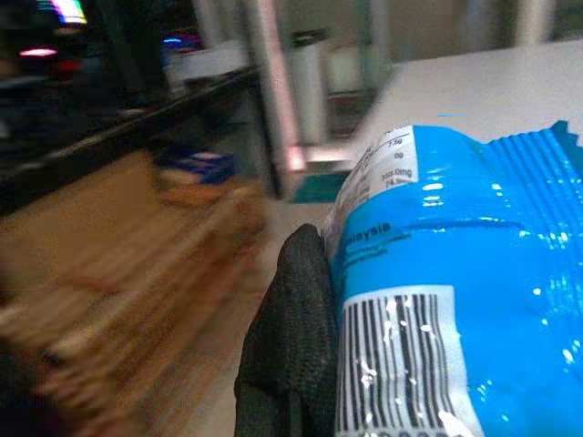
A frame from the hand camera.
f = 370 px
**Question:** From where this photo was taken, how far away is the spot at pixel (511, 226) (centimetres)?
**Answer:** approximately 6.4 centimetres

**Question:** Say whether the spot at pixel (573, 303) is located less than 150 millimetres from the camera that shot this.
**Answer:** yes

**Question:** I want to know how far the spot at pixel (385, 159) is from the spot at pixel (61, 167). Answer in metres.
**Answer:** approximately 0.961 metres

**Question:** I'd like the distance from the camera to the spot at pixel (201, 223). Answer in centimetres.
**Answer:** approximately 87.5 centimetres

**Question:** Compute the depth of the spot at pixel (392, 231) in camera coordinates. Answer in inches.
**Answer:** approximately 2.5 inches

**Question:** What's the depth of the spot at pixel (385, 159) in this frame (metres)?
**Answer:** approximately 0.073 metres

